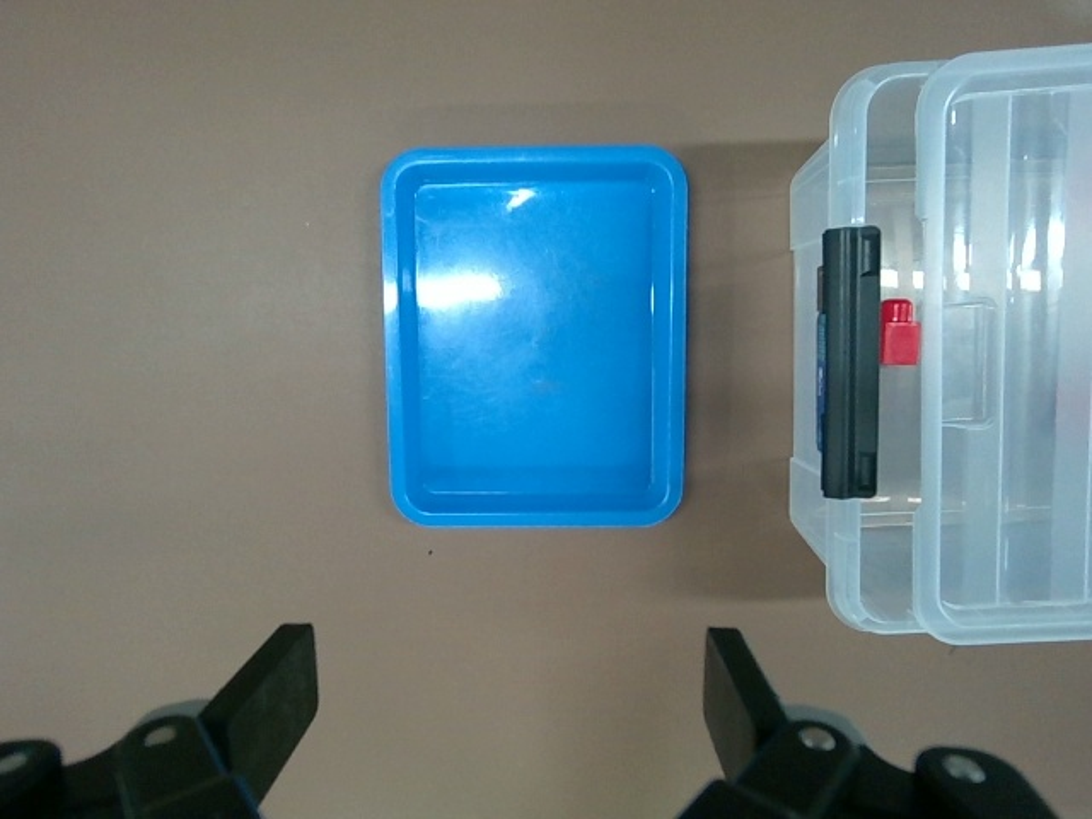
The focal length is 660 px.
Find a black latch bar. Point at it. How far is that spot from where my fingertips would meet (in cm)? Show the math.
Where the fingertips would meet: at (509, 666), depth ≈ 16.4 cm
Black latch bar: at (850, 362), depth ≈ 42.5 cm
Forward = object depth - fingertip depth = 42.5 - 16.4 = 26.1 cm
Right of the fingertips ≈ 20.3 cm
Down from the fingertips ≈ -9.7 cm
Straight-line distance = √(forward² + right² + down²) = √(26.1² + 20.3² + (-9.7)²) = 34.5 cm
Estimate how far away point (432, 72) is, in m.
0.58
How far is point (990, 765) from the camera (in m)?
0.09
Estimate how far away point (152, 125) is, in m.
0.59
